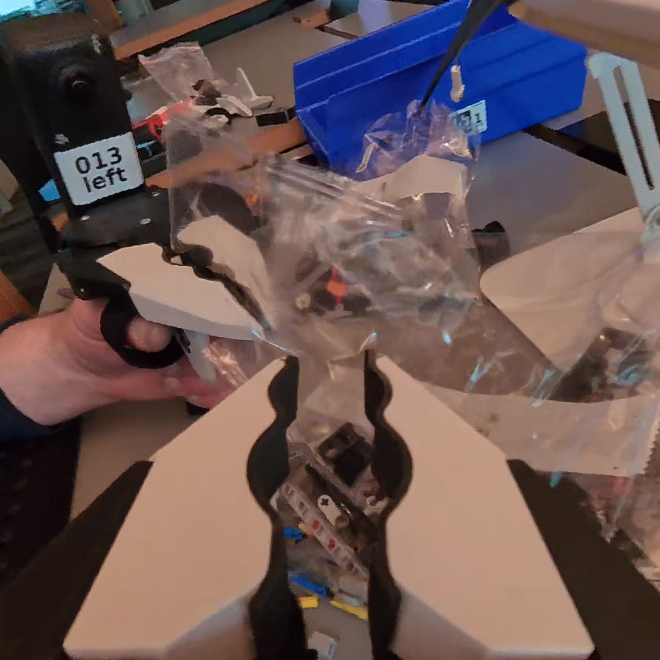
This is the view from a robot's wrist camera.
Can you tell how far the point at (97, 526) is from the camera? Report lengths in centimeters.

7.6 cm

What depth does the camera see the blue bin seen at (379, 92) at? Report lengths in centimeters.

53.4 cm

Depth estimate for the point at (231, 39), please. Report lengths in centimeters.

166.8 cm

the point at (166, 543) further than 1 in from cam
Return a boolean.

true

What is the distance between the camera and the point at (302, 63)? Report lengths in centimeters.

69.5 cm

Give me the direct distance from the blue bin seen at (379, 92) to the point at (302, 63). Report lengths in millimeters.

206 mm

